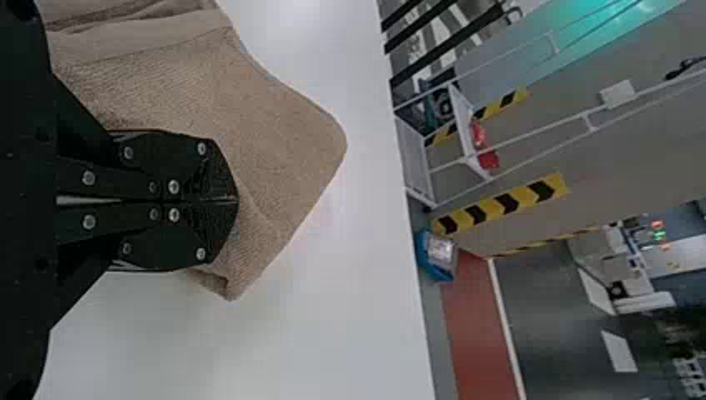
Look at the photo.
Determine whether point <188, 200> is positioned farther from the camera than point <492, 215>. No
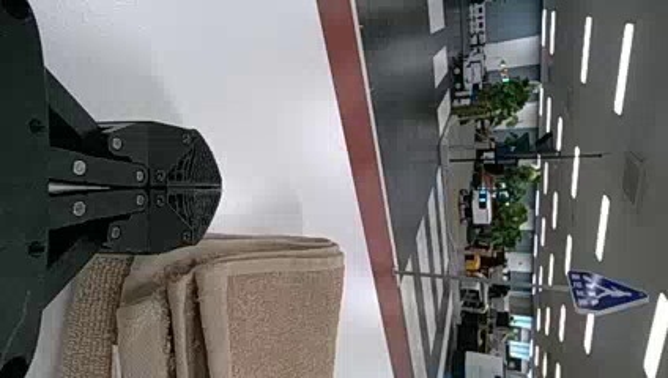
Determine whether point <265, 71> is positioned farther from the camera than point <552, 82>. No
